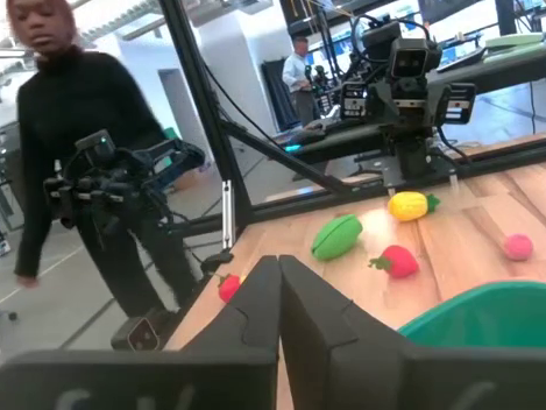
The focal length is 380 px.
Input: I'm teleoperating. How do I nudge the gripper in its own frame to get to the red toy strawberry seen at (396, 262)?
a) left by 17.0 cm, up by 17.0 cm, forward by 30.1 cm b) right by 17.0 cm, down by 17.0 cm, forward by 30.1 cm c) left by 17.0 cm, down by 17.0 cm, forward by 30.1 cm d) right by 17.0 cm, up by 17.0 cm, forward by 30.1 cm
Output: b)
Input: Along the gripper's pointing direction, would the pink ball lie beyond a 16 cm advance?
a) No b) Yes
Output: b)
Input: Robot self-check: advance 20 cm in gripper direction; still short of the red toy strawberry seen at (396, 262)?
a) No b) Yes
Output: b)
